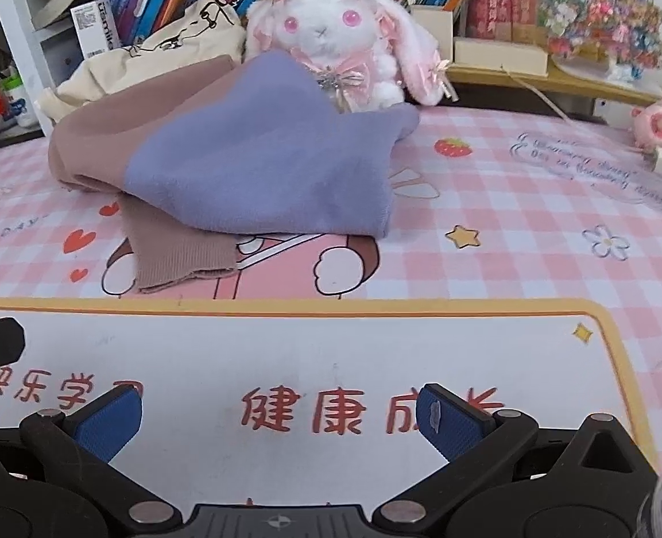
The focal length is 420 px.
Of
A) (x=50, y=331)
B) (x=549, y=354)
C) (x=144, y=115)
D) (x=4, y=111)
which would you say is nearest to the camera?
(x=549, y=354)

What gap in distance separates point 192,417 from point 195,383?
2.2 cm

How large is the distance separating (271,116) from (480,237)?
195 millimetres

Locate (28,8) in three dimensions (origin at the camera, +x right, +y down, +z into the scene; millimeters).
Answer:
(-431, -402, 432)

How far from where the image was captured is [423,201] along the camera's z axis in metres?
0.340

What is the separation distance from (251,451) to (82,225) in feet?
0.922

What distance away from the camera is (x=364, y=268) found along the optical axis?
28.8 cm

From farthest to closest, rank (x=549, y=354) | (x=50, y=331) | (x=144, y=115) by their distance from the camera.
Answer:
(x=144, y=115) → (x=50, y=331) → (x=549, y=354)

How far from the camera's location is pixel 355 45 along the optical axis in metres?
0.397

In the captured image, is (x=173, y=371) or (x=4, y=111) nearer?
(x=173, y=371)

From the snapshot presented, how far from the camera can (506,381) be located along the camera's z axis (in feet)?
0.714

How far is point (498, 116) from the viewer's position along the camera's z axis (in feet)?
1.521

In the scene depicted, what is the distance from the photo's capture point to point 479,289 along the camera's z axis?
269 millimetres

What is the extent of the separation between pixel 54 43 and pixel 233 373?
63.4 centimetres

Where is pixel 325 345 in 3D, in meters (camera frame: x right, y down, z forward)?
(-0.003, 0.044, 0.243)

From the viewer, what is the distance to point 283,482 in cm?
18.4

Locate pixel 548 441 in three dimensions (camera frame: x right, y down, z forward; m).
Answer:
(0.049, 0.037, 0.081)

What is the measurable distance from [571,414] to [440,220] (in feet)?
0.572

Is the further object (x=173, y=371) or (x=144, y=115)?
(x=144, y=115)

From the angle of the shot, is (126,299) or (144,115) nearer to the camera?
(126,299)

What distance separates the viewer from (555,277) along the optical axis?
272mm

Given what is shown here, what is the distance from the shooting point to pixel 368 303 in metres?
0.265

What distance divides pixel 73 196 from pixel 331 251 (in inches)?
11.80
